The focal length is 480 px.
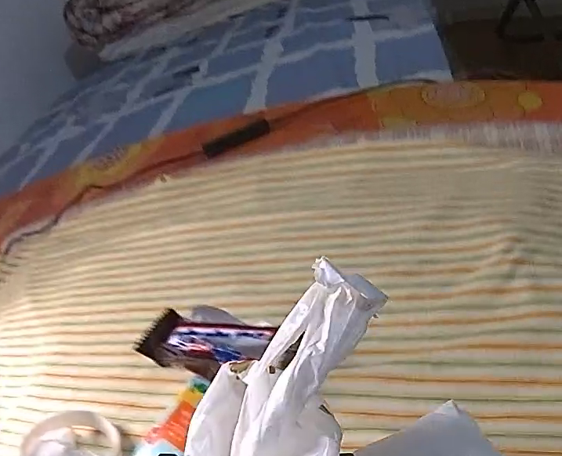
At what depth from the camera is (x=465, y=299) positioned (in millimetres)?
234

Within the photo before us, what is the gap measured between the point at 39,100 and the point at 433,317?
1.253 metres

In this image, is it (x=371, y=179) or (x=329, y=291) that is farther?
(x=371, y=179)

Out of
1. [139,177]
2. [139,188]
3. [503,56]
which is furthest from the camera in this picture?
[503,56]

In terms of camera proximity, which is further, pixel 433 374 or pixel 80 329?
pixel 80 329

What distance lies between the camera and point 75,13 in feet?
3.765

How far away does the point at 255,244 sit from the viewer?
0.317 meters

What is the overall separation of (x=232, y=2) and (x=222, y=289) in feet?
3.431

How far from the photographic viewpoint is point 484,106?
412mm

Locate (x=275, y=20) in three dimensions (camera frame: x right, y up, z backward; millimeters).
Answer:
(-7, 444, -959)

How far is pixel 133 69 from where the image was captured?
1.079 metres

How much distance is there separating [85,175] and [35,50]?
34.10 inches

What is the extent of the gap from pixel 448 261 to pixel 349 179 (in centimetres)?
10.5

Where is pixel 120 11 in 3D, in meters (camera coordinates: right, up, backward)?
(-0.406, 0.600, -1.152)

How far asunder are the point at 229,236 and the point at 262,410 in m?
0.225

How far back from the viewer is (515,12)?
1.043 metres

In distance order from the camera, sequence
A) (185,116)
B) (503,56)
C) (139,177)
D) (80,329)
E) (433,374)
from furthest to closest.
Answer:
1. (503,56)
2. (185,116)
3. (139,177)
4. (80,329)
5. (433,374)

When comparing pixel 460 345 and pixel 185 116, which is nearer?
pixel 460 345

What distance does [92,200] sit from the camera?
0.457 m

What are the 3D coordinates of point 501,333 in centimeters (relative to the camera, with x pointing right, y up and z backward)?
(10.7, -4.6, -21.2)

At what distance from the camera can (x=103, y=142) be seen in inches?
28.41

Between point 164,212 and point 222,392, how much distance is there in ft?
0.901

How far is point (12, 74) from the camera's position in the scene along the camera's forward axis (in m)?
1.094
